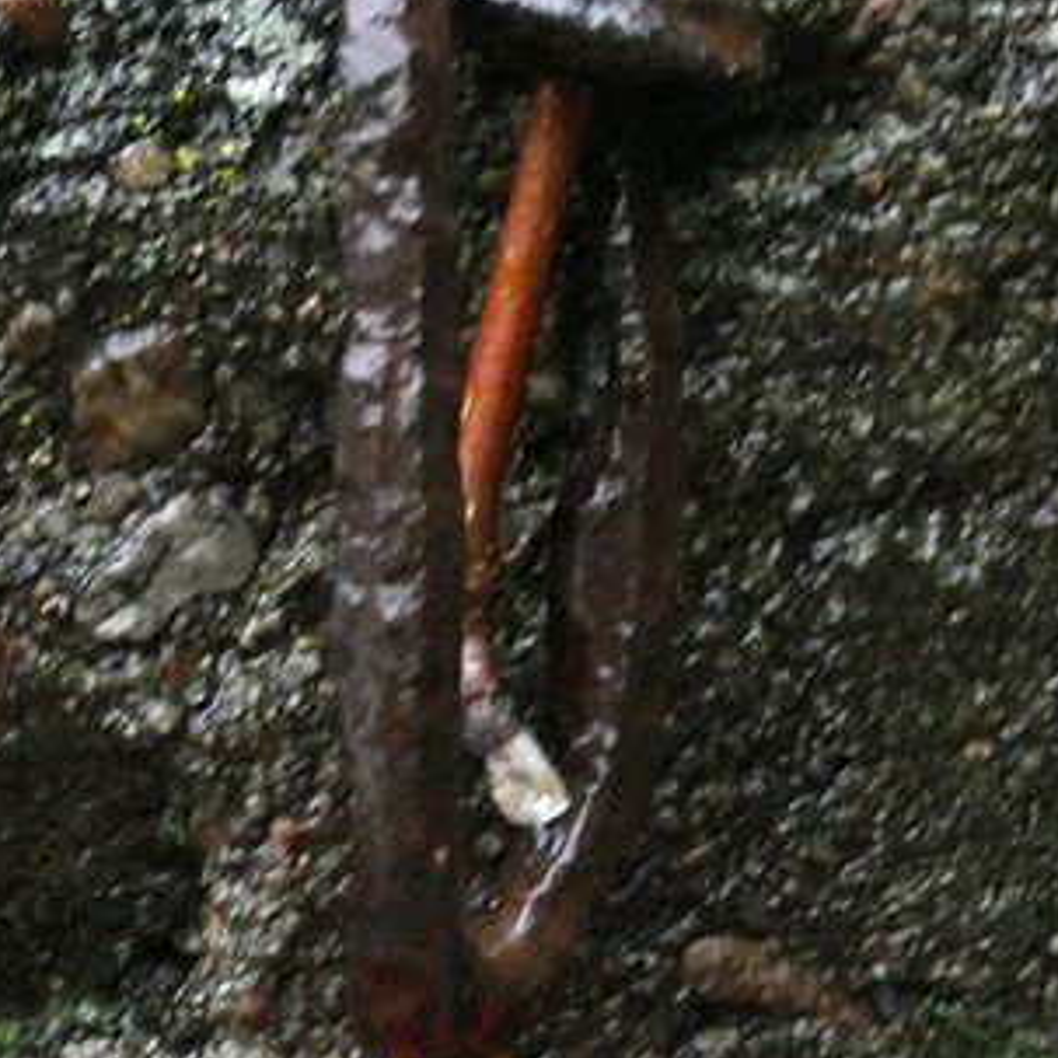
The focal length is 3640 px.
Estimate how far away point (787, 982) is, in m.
0.241
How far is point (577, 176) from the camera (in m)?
0.227
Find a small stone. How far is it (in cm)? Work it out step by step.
Location: (169, 567)
Endpoints: (92, 626), (242, 518)
Apparent size = √((242 − 92)² + (626 − 518)²) = 185 px
Actual size ≈ 1.2 cm
Depth = focal length × actual size ÷ apparent size = 3640 × 1.2 ÷ 185 = 23.6 cm
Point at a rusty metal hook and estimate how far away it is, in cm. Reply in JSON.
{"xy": [420, 476], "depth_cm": 20.6}
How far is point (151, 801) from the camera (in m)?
0.239
